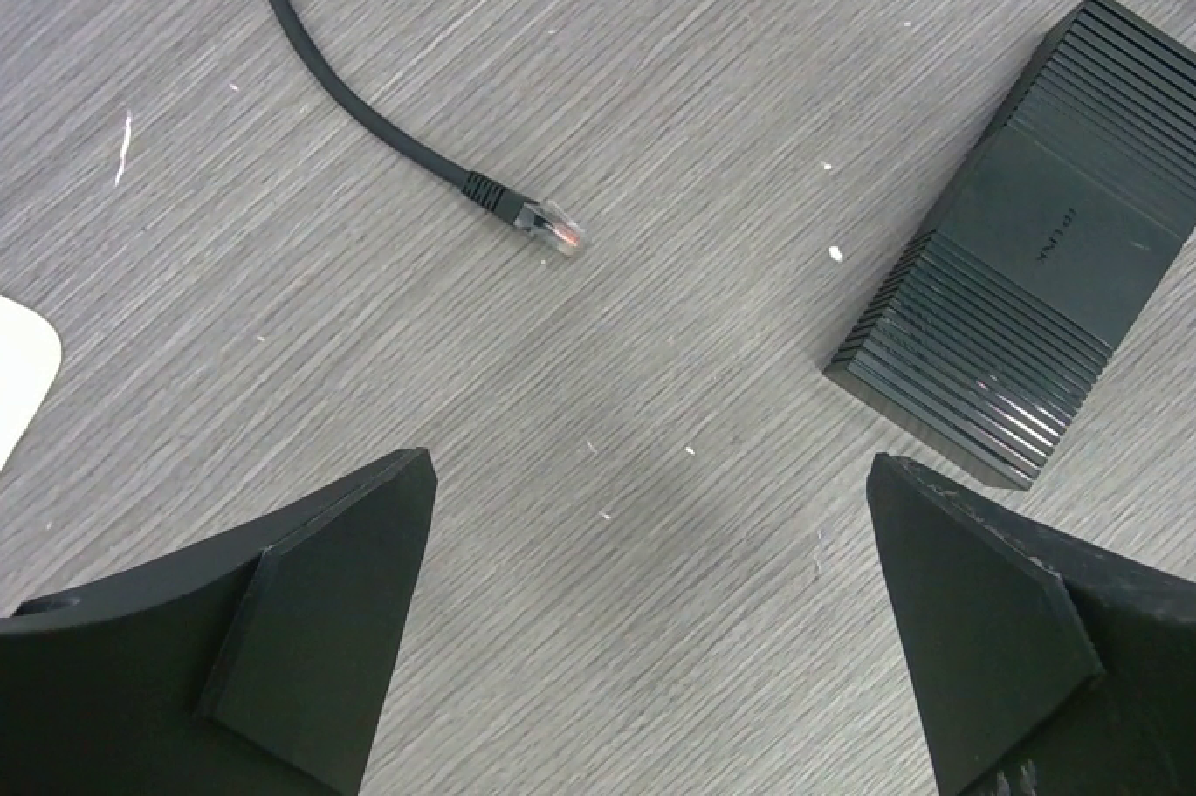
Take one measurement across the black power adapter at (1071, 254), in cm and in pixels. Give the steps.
True size ~ 6.7 cm
Opposite edges: (954, 177), (1145, 303)
Size in pixels = sqrt((1145 - 954)**2 + (303 - 177)**2) = 229 px
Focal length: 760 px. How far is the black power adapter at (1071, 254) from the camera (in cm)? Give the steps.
Distance from the camera = focal length * true size / size in pixels = 760 * 6.7 / 229 = 22.2 cm
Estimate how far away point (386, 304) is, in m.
0.25
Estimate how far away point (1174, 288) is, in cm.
24.9
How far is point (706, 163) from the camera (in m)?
0.25
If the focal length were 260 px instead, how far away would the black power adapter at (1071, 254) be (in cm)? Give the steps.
Distance from the camera = focal length * true size / size in pixels = 260 * 6.7 / 229 = 7.6 cm
